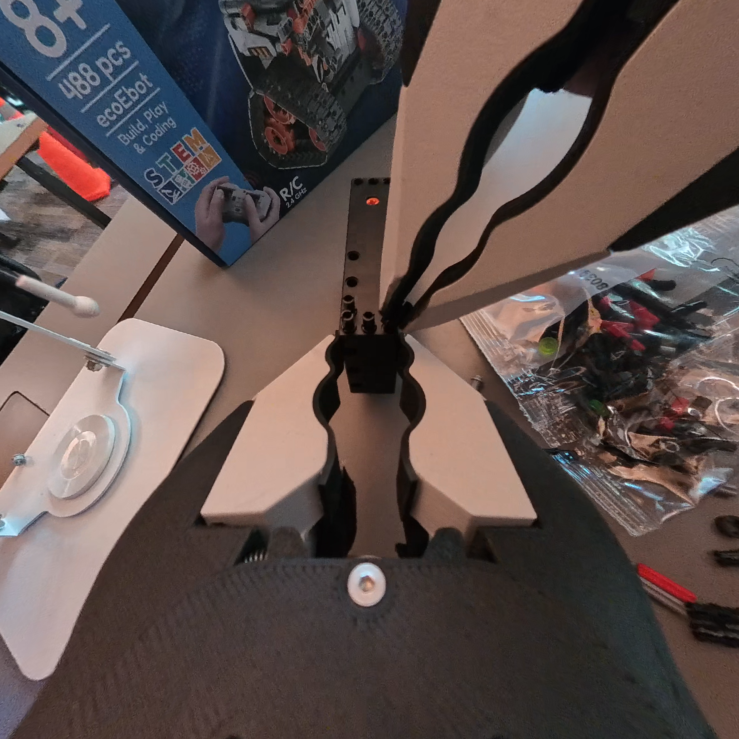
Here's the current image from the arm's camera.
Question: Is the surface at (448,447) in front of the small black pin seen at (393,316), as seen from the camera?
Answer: Yes

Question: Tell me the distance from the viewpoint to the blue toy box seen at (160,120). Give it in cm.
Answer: Approximately 18.7 centimeters.

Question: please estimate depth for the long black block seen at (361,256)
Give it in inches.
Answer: Roughly 5.4 inches.

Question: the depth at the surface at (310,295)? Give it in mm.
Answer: It's roughly 232 millimeters from the lens.

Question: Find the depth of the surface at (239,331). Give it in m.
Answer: I'd say 0.243 meters.

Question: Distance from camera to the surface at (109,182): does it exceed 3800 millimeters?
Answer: No

